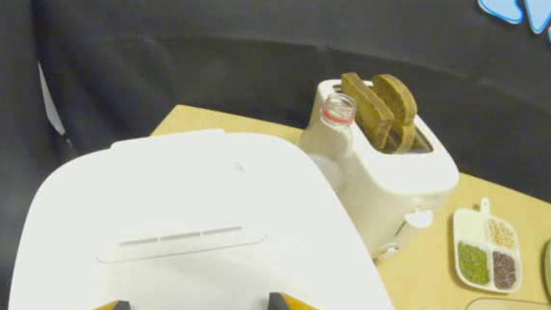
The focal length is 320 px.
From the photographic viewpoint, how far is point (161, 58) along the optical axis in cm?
56.7

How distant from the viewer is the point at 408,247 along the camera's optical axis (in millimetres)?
432

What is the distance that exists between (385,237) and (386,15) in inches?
16.77

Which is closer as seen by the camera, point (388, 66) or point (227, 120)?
point (388, 66)

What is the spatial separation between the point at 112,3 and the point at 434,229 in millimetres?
747

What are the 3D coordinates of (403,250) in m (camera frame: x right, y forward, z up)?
(0.204, 0.428, -0.156)

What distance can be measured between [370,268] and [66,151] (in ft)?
2.693

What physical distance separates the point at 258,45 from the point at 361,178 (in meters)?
0.353

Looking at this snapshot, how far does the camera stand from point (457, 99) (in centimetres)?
57.5

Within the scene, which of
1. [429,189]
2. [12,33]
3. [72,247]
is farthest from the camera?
[12,33]

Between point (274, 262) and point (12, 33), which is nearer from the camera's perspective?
point (274, 262)

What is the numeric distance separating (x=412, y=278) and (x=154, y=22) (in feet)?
2.164

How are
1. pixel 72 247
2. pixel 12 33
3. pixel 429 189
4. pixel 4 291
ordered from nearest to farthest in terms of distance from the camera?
pixel 72 247, pixel 429 189, pixel 12 33, pixel 4 291

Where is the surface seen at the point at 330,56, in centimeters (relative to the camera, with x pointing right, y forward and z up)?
(11.2, 55.9, 20.9)

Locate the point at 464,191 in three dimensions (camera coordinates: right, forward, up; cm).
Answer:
(39.1, 54.5, -7.2)

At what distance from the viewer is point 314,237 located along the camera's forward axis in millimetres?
213

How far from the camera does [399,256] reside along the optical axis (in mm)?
420

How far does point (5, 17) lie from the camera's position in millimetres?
407

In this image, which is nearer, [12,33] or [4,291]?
[12,33]

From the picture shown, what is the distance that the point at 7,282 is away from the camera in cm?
53.9

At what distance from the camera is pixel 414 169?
33.5 cm

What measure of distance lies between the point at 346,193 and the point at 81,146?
28.29 inches

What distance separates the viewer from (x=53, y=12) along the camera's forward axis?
0.474 meters
